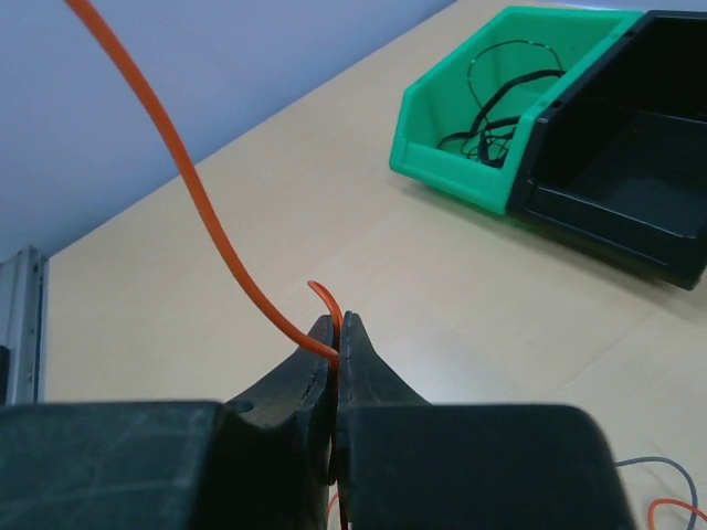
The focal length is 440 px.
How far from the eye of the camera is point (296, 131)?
541 millimetres

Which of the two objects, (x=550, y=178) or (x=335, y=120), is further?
(x=335, y=120)

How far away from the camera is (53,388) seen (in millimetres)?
390

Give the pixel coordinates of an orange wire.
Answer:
(199,204)

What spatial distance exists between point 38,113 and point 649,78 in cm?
63.6

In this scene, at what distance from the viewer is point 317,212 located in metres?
0.423

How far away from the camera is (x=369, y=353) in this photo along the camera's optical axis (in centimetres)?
10.6

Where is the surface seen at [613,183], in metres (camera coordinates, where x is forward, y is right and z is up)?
(0.320, 0.191, 0.062)

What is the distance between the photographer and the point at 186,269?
0.436 m

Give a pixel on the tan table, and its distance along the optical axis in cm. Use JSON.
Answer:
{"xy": [443, 287], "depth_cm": 31.5}

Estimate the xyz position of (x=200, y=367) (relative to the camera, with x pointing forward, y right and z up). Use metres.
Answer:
(0.345, -0.123, -0.078)

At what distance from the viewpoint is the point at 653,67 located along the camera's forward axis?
326mm

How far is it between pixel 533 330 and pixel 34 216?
2.072 ft

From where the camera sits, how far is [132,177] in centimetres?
60.8

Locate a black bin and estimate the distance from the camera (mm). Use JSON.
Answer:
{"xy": [597, 220], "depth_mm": 260}

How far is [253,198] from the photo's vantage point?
1.569ft

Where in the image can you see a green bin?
(453, 152)

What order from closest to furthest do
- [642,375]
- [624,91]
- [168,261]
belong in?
[642,375] → [624,91] → [168,261]

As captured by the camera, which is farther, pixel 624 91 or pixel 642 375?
pixel 624 91

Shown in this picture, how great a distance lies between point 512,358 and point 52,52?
1.907ft

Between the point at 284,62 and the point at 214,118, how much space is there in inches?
5.03
